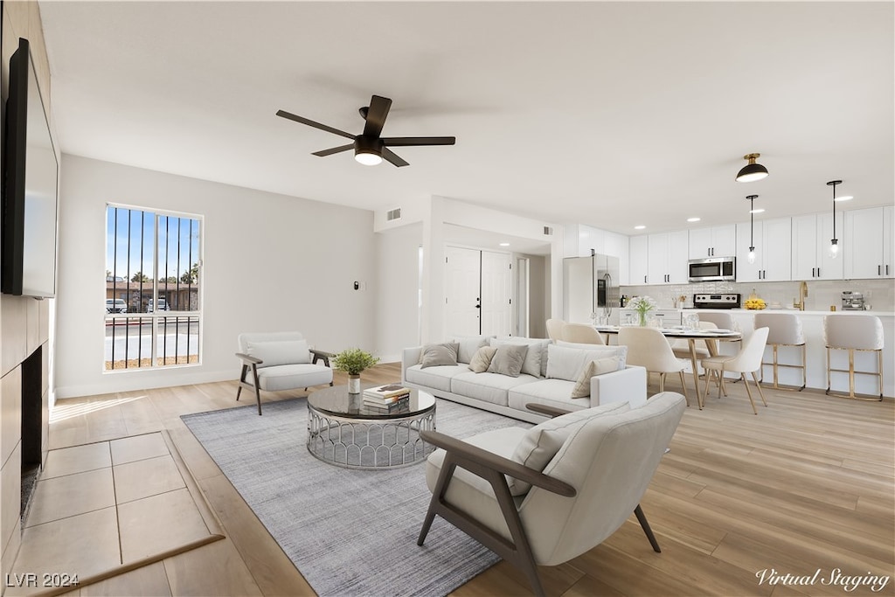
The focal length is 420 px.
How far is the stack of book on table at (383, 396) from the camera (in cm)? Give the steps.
Edges: (362, 398), (410, 393)
Physical span ≈ 36.1 cm
Span in pixels = √((410 - 362)² + (398 - 393)²) = 48 px
Distance from the camera = focal length × physical span / span in pixels = 420 × 36.1 / 48 = 315.9 cm
